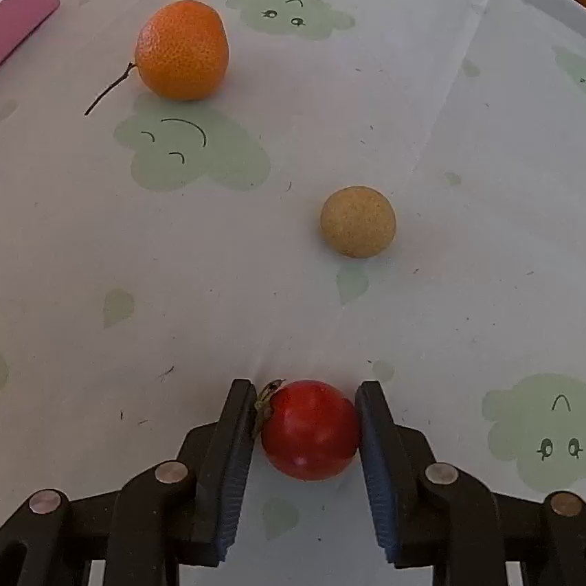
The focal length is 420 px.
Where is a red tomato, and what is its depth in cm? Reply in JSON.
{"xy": [312, 431], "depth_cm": 10.7}
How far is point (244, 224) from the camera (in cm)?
14.6
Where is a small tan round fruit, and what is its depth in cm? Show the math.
Pixel: (357, 218)
Edges: (320, 221), (396, 221)
Size in the image = 396 − 320 = 76 px
Actual size ≈ 2.5 cm
Depth = focal length × actual size ÷ size in the image = 420 × 2.5 ÷ 76 = 13.8 cm
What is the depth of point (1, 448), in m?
0.108
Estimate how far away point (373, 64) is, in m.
0.179
